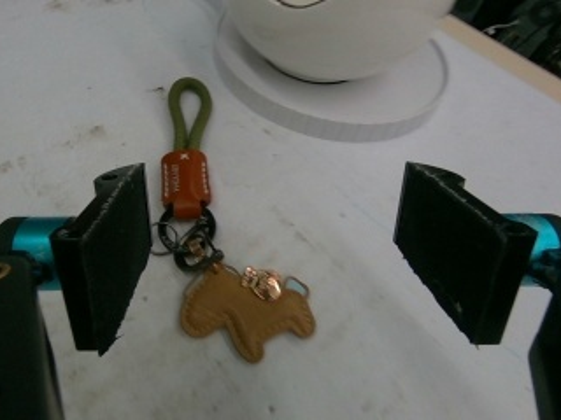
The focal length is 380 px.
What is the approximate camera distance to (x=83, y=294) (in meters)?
0.072

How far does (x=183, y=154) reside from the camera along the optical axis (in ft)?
0.633

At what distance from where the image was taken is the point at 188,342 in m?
0.153

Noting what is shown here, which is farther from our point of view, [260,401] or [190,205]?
[190,205]

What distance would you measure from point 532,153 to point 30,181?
0.992ft

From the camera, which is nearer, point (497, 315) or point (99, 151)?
point (497, 315)

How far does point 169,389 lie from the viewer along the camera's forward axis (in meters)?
0.142

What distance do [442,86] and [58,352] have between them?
273 mm

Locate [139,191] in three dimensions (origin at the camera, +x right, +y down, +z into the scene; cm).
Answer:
(-4.0, -0.5, 10.4)

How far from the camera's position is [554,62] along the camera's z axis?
1.582 m

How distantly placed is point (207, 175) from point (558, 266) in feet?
0.490

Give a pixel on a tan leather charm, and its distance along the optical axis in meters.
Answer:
[244,310], 0.159 meters

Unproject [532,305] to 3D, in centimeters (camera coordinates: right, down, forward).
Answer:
(12.1, 4.6, 19.6)

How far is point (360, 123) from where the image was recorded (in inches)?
9.10

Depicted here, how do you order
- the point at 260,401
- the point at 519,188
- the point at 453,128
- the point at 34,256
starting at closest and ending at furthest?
the point at 34,256 → the point at 260,401 → the point at 519,188 → the point at 453,128

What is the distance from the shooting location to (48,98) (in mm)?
216

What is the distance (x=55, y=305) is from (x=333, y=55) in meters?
0.181

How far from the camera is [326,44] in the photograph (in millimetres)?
198
